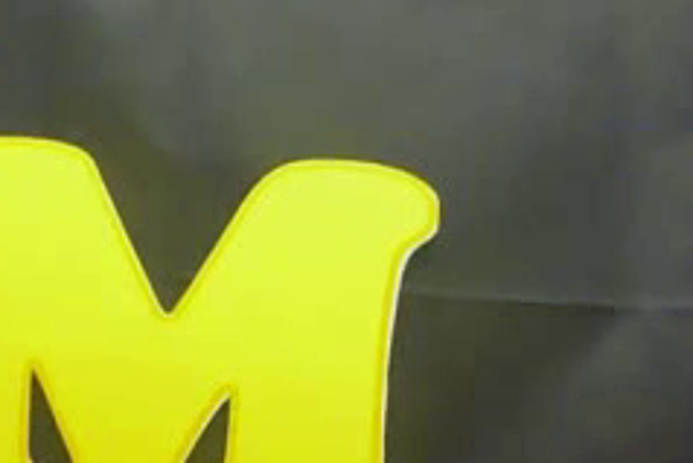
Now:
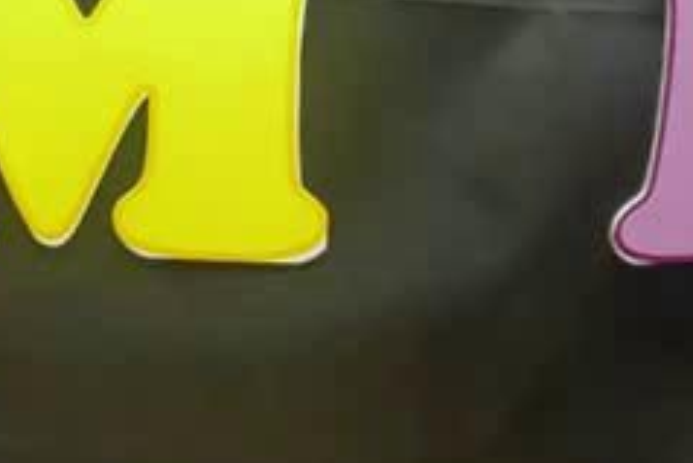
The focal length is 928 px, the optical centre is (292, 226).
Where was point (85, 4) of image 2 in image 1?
[167, 298]
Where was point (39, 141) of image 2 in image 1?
[113, 434]
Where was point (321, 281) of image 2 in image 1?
out of view
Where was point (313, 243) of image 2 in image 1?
out of view
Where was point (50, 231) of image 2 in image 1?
out of view
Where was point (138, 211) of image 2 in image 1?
out of view
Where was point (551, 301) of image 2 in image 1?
out of view
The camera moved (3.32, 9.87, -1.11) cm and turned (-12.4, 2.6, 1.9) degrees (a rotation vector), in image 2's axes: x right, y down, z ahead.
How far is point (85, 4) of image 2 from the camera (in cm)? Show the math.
In image 1: (167, 298)
Lens distortion: too large to triangulate
Estimated depth: about 66.5 cm
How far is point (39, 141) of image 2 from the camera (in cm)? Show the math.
In image 1: (113, 434)
Lens distortion: too large to triangulate
Estimated depth: about 67.5 cm
